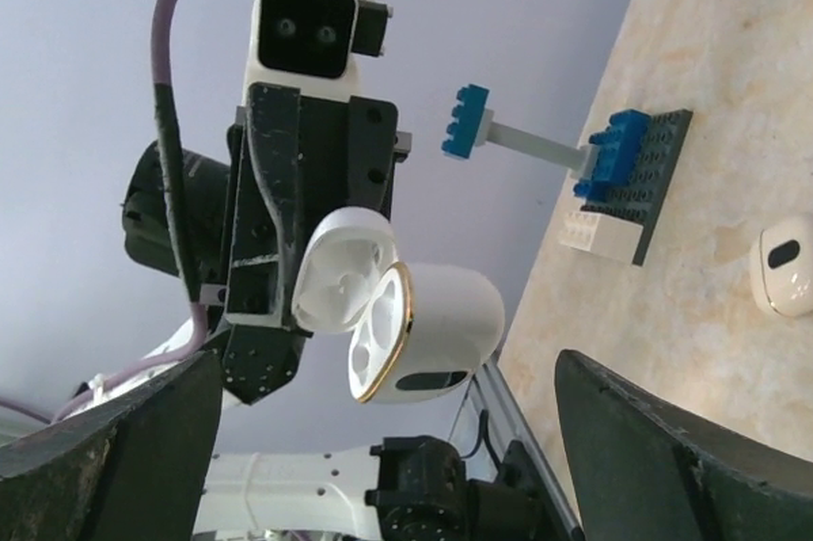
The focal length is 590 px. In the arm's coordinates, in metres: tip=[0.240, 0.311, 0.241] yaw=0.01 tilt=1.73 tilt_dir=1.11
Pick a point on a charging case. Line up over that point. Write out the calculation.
Charging case: at (418, 311)
Where the gripper would land: (413, 370)
Gap right in the image ≈ 0.020 m
Gap up in the image ≈ -0.010 m (measured in the arm's xy plane; from this camera angle, the point appears above the landing spot)
Image right, in the arm's axes = (cos(yaw), sin(yaw)) = (cos(0.01), sin(0.01)) = (1.000, 0.010)
Image up, in the arm's axes = (-sin(yaw), cos(yaw)) = (-0.010, 1.000)
Move = gap right × image right + gap up × image up = 0.020 × (1.000, 0.010) + (-0.010) × (-0.010, 1.000) = (0.020, -0.010) m
Goal = tip + move = (0.240, 0.311) + (0.020, -0.010) = (0.260, 0.301) m
Distance to move = √(0.020² + (-0.010)²) = 0.022 m
Lined up before the move (within 0.02 m)? 0.022 ≥ 0.02, so no
